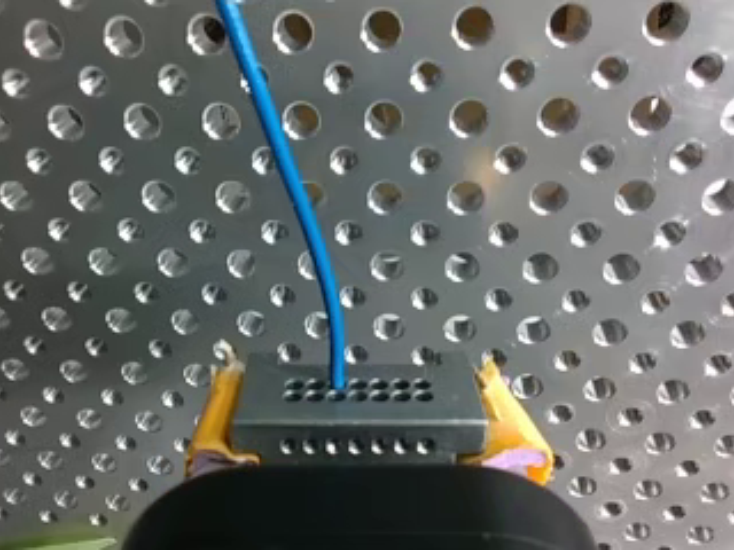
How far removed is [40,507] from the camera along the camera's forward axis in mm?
254

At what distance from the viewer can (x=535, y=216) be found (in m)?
0.18

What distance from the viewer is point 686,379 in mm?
198

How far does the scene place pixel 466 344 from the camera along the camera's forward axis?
19.9cm

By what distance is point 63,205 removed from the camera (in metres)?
0.19

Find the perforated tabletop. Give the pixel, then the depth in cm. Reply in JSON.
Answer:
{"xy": [604, 230], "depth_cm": 17.7}

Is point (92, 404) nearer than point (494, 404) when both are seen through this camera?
No

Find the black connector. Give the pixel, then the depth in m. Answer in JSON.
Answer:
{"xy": [358, 429], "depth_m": 0.109}

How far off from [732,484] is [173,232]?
0.19 m

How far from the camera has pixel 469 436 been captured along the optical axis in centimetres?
11.0

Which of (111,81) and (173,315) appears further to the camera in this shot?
(173,315)

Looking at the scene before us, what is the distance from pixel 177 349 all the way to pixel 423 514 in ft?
0.48

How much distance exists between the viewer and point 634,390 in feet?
0.66

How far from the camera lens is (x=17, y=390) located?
224mm

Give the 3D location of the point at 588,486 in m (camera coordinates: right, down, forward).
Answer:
(0.072, 0.069, 0.226)

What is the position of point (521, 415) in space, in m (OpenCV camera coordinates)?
(0.027, 0.025, 0.121)

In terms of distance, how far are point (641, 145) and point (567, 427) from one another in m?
0.09

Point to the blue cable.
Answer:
[299, 207]

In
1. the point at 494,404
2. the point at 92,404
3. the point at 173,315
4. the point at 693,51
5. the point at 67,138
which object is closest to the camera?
the point at 494,404
